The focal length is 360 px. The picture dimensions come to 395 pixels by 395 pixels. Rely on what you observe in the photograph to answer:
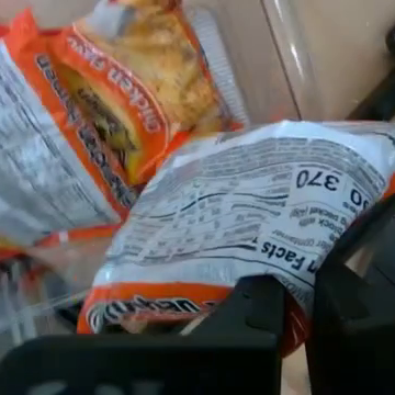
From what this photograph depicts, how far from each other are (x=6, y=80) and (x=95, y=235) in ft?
0.37

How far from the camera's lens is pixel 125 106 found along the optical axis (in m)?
0.21

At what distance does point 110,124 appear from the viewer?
0.731 ft

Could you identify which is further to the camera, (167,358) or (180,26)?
(180,26)

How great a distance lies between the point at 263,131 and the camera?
0.388ft

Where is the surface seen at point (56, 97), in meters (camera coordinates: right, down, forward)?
(-0.073, -0.053, 0.200)

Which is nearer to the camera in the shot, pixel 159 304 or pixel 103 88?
pixel 159 304

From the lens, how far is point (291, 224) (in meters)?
0.09

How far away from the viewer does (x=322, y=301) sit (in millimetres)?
69

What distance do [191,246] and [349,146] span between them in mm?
55

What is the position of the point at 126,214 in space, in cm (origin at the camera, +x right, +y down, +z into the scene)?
(-4.6, 1.1, 24.9)

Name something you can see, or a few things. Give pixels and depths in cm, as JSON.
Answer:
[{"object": "orange-trimmed noodle packet", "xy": [252, 214], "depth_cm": 10.0}]

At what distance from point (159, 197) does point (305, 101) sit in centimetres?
17.2

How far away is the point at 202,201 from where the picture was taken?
119 mm

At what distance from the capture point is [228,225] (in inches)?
4.05

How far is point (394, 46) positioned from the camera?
23.1cm

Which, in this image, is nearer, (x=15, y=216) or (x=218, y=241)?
(x=218, y=241)
